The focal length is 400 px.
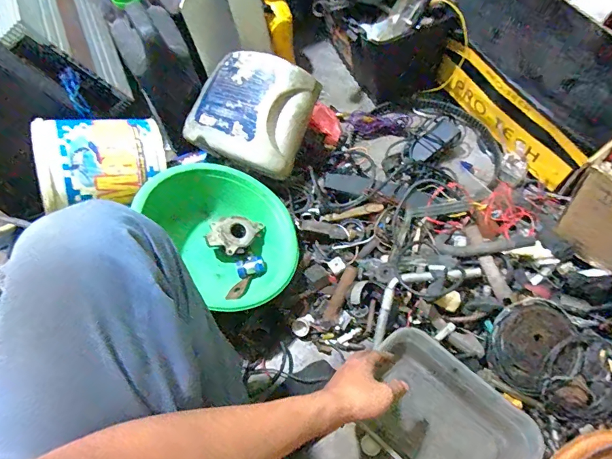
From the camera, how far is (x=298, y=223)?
29.93 inches

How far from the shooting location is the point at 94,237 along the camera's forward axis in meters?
0.326

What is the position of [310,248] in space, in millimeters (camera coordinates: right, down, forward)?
(9, 36, 773)

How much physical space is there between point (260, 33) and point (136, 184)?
38.8 centimetres

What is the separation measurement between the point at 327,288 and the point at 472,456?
13.07 inches

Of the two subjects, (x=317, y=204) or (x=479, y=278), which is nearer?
(x=479, y=278)

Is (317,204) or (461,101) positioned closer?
(317,204)

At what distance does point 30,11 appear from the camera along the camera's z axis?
669mm

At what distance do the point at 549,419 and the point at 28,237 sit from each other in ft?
2.315

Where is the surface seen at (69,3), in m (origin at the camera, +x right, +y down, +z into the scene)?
(-0.495, -0.474, 0.835)

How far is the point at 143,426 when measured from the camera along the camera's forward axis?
312mm

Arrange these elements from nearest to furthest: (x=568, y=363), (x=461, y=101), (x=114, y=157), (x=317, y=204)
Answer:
(x=568, y=363), (x=114, y=157), (x=317, y=204), (x=461, y=101)

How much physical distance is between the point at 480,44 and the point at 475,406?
66.9 cm

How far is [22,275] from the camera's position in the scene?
320mm

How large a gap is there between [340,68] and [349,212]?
502mm

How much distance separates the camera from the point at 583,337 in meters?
0.585

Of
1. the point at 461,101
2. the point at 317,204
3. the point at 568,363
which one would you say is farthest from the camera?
the point at 461,101

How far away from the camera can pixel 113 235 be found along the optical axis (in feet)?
1.082

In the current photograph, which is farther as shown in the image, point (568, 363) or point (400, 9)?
point (400, 9)

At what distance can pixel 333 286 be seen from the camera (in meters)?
0.719

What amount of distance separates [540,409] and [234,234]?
1.843 feet

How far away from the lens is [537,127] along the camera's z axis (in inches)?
30.58

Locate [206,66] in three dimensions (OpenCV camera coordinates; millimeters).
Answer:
(-194, -318, 779)
